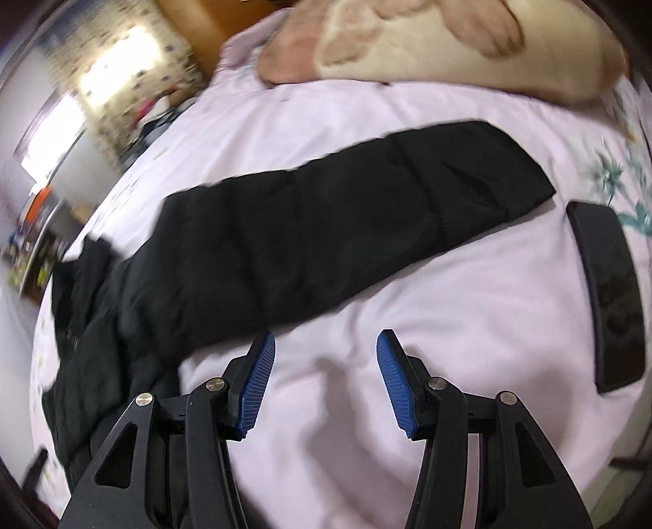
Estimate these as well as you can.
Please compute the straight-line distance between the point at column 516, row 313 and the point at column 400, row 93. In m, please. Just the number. 0.256
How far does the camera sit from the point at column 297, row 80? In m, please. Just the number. 0.370
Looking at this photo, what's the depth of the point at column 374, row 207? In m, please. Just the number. 0.160
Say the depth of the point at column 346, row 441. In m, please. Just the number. 0.113
